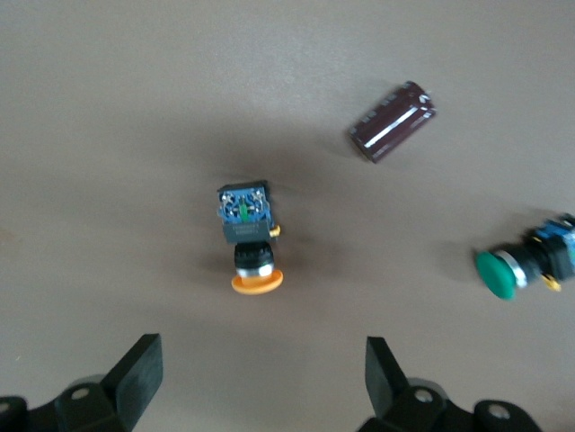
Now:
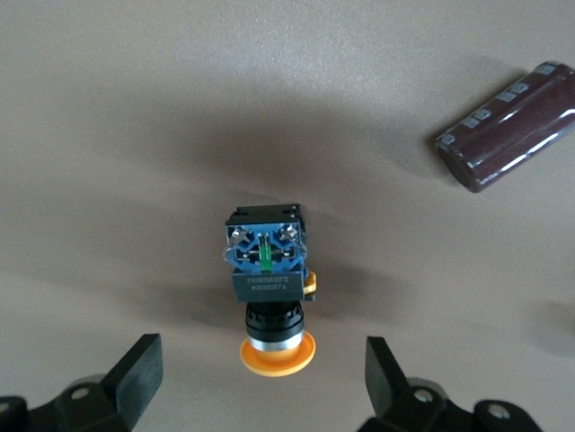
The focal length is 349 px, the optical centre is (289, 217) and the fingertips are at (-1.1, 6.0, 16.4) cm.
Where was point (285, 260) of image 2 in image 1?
[256, 213]
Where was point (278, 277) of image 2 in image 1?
[252, 224]
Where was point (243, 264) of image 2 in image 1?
[229, 217]
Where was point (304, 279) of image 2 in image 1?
[269, 226]
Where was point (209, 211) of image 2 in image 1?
[208, 190]
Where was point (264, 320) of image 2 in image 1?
[245, 255]
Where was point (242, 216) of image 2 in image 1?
[227, 187]
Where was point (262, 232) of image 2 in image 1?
[240, 195]
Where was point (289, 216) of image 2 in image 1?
[258, 184]
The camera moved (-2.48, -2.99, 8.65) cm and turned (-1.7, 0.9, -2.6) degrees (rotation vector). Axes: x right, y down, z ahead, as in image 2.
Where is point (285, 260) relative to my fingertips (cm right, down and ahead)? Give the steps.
In image 1: (256, 213)
Lens distortion: small
Corrected for the turn = (256, 213) rotated by (1.7, -0.9, 2.6) degrees = (251, 201)
Shift in y = 201 - 260 = -59 px
Pixels from centre = 201 - 217 = -16 px
Depth = (focal length * move down - pixels from centre * move ahead) / shift = (349 * (-2.99) - (-16) * 8.65) / (-59) = (-1043.51 - (-138.4)) / (-59) = -905.11 / (-59) = 15.3 cm
Right of the camera = (x - centre x) * depth / focal length = (285 - 289) * 15.3 / 349 = -0.2 cm
Down from the camera = (y - centre y) * depth / focal length = (260 - 217) * 15.3 / 349 = 1.9 cm
From the fingertips = (right, down, depth) - fingertips = (-0.2, 1.9, 15.3) - (-1.1, 6.0, 16.4) = (0.9, -4.1, -1.1) cm
Between the fingers? no
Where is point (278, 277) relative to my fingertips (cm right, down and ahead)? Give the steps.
In image 1: (252, 224)
Lens distortion: small
Corrected for the turn = (252, 224) rotated by (1.7, -0.9, 2.6) degrees = (246, 212)
Shift in y = 212 - 277 = -65 px
Pixels from centre = 212 - 217 = -5 px
Depth = (focal length * move down - pixels from centre * move ahead) / shift = (349 * (-2.99) - (-5) * 8.65) / (-65) = (-1043.51 - (-43.25)) / (-65) = -1000.26 / (-65) = 15.4 cm
Right of the camera = (x - centre x) * depth / focal length = (278 - 289) * 15.4 / 349 = -0.5 cm
Down from the camera = (y - centre y) * depth / focal length = (277 - 217) * 15.4 / 349 = 2.6 cm
From the fingertips = (right, down, depth) - fingertips = (-0.5, 2.6, 15.4) - (-1.1, 6.0, 16.4) = (0.6, -3.4, -1.0) cm
Between the fingers? no
